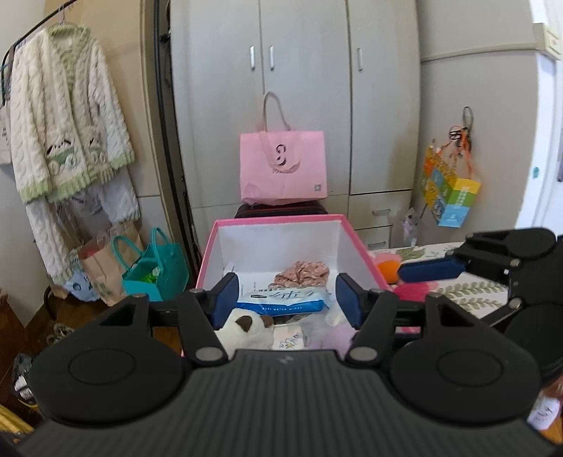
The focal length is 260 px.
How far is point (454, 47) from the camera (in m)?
0.687
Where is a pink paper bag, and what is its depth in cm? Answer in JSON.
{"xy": [282, 165], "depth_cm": 93.5}
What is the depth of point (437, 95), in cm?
89.1
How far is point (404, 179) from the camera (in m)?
1.151
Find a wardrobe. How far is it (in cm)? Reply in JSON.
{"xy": [341, 64], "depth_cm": 89.4}
